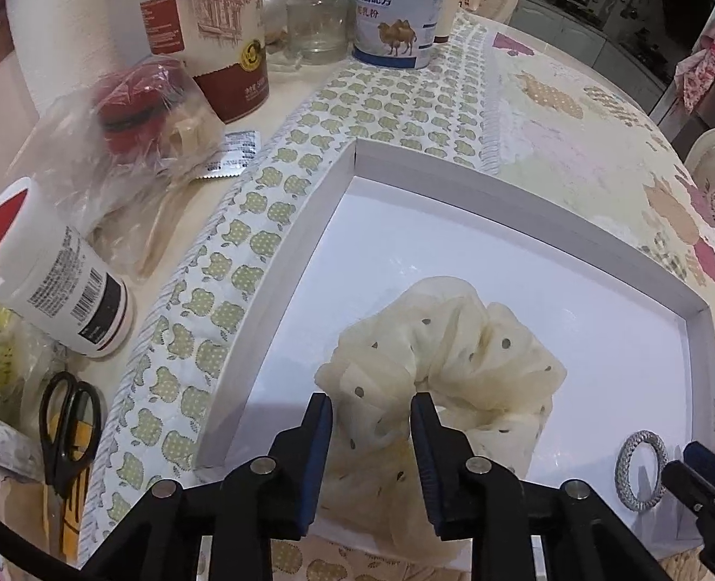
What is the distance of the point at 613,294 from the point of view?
0.648ft

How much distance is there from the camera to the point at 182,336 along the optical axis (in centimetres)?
16.5

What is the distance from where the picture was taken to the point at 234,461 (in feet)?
0.447

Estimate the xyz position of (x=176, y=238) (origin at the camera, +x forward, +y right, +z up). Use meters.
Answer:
(0.199, -0.121, 0.037)

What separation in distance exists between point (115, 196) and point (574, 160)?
1.338 feet

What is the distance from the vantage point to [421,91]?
0.302m

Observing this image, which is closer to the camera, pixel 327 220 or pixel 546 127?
pixel 327 220

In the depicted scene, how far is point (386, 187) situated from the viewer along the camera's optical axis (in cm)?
22.3

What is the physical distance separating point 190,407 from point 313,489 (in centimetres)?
10.5

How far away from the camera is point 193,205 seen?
21.3 cm

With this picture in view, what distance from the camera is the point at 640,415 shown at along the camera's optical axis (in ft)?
0.503

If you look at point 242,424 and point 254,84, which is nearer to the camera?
point 242,424

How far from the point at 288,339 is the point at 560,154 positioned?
1.041ft

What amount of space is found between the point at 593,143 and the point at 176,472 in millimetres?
503

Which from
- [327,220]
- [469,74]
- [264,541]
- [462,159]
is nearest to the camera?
[264,541]

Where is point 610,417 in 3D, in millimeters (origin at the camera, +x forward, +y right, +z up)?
(153, 160, -77)

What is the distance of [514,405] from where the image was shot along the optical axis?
12.9cm

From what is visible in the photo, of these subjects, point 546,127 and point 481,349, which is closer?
point 481,349

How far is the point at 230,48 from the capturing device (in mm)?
205

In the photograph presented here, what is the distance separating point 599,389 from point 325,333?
17.3 cm

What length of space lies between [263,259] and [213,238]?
4.0 centimetres

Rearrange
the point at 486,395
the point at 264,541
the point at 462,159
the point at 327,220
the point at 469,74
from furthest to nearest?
1. the point at 469,74
2. the point at 462,159
3. the point at 327,220
4. the point at 486,395
5. the point at 264,541

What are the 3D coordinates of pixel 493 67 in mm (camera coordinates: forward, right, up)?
(371, 187, 325)
